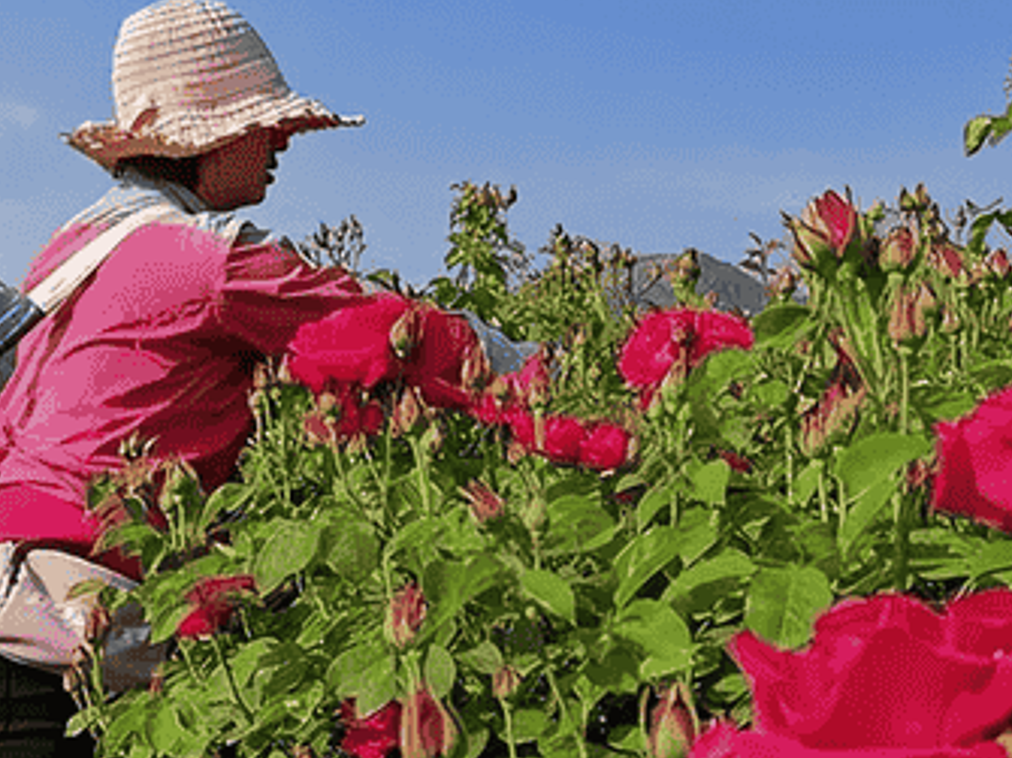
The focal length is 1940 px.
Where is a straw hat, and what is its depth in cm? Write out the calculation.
Location: (194, 86)
Opposite edges: (64, 134), (360, 119)
Size in the image = √((360 − 64)² + (134 − 119)²) = 296 px
Actual size ≈ 37.0 cm
Distance from the camera = focal length × actual size ÷ size in the image = 1940 × 37.0 ÷ 296 = 242.5 cm
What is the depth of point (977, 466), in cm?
115.7
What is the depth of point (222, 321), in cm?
223.7
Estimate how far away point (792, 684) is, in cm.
102.0
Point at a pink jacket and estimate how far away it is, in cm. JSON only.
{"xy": [140, 372], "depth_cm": 224.4}
